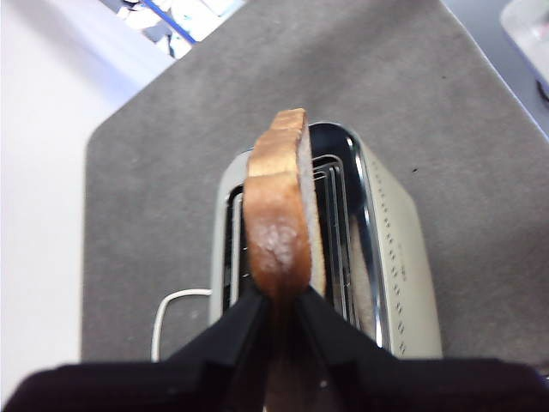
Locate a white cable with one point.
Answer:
(162, 306)

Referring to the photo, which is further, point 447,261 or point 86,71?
point 86,71

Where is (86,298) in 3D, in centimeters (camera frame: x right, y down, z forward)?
(-37.9, 17.9, 76.2)

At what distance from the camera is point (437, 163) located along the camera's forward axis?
46.0 cm

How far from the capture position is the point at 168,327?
61.6 cm

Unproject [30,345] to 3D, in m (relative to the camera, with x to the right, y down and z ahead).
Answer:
(-0.420, 0.233, 0.655)

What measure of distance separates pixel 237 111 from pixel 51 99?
1.662ft

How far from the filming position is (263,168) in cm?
11.9

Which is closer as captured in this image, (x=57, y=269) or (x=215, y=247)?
(x=215, y=247)

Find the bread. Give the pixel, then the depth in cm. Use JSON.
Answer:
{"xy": [276, 215], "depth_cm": 11.1}

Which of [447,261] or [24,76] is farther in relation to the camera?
[24,76]

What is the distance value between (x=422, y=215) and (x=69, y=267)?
677 millimetres

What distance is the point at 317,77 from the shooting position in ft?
1.995

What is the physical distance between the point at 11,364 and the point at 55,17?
0.849 meters

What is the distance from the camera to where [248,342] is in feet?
0.281

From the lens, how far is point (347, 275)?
28.0 cm

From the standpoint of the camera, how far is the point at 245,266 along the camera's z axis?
0.354 m

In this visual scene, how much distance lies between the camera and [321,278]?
0.174 metres

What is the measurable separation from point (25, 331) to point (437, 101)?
2.398ft
